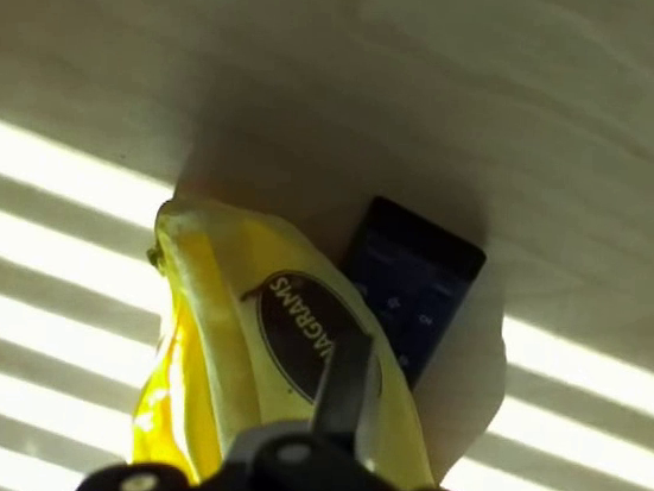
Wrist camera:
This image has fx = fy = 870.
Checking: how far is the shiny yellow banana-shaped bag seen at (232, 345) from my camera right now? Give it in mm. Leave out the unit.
248
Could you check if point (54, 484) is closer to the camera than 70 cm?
yes
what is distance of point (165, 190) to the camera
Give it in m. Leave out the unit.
0.320
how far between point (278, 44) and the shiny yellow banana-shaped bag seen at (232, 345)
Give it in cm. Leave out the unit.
11.0
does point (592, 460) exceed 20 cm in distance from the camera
yes
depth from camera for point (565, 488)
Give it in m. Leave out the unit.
0.332
